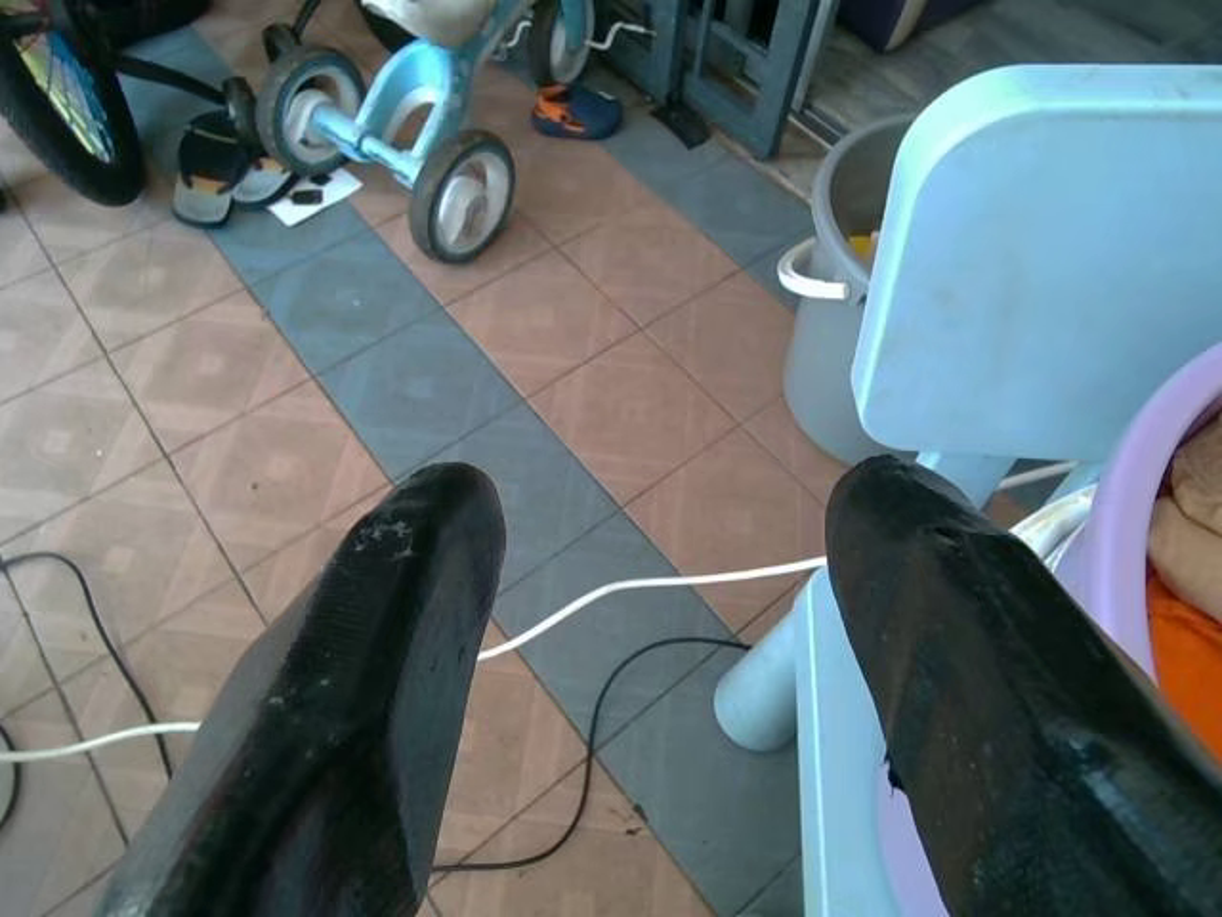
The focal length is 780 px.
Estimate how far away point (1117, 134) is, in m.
0.27
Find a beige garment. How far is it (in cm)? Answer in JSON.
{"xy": [1186, 553], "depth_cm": 29.6}
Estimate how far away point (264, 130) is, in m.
1.08
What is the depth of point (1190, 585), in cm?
29.1
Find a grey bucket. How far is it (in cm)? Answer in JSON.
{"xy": [854, 172], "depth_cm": 84.1}
